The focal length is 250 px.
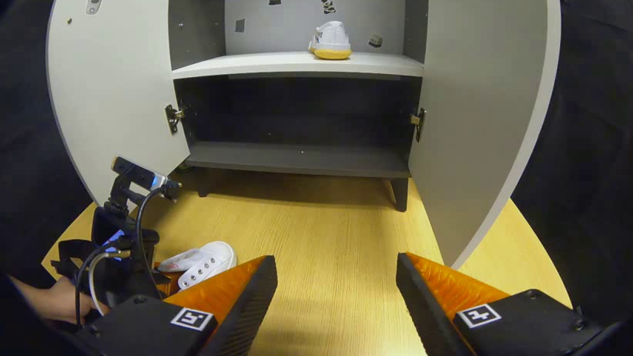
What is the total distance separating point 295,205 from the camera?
0.539m

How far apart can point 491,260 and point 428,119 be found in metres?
0.349

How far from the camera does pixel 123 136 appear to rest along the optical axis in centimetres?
28.7

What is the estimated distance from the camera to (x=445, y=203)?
0.268 metres

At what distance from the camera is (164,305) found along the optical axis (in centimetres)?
7.9

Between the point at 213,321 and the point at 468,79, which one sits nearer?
the point at 213,321

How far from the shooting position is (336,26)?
0.322m

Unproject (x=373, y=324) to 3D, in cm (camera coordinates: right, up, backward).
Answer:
(7.9, -25.4, -29.9)

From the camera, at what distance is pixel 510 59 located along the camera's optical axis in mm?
122

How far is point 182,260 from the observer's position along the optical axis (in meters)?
0.328

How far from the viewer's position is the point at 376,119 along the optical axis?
2.090 feet

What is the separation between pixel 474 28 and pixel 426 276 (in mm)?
247

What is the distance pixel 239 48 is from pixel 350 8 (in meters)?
0.331

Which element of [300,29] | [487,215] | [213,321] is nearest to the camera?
[213,321]

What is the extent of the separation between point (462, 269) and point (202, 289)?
17.35 inches

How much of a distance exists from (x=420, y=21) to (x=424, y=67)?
154 mm

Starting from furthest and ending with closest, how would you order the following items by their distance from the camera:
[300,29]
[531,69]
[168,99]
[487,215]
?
[300,29] > [168,99] > [487,215] > [531,69]

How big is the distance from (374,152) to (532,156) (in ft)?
2.493

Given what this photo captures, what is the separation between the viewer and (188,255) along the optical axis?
1.143 feet

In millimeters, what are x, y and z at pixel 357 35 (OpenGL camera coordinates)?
(101, 411, -520)

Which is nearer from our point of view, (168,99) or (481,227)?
(481,227)

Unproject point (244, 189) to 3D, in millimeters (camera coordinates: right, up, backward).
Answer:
(-177, -34, -588)

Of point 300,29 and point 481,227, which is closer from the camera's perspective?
point 481,227
